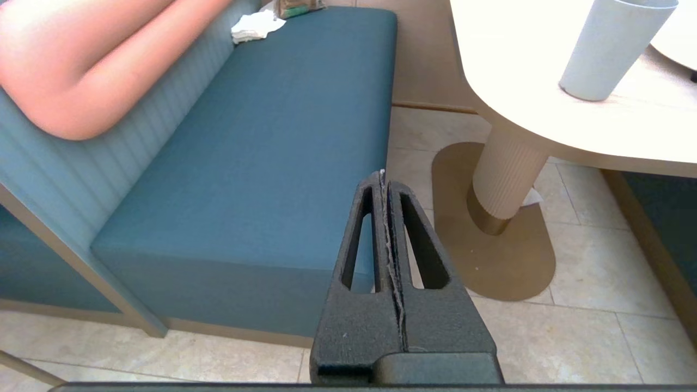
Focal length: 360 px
the spot at <345, 111> depth (from camera) ... 89.1 cm
depth of the cup at <609, 49> ... 38.6 cm
closest between the spot at <452, 109> and the spot at <53, 99> ... the spot at <53, 99>
the spot at <434, 188> depth from viewpoint ... 136.0 cm
depth offset the spot at <207, 152> relative to the spot at <216, 287> ... 10.6 cm
range to the spot at <130, 23> ... 57.6 cm
est. distance the spot at <434, 188> to the spot at <345, 111> ... 60.4 cm
